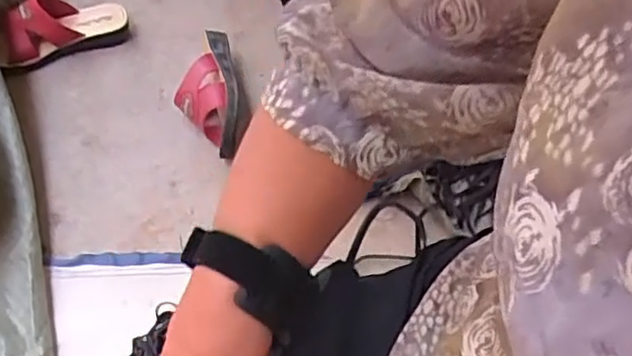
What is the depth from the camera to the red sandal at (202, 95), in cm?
101.3
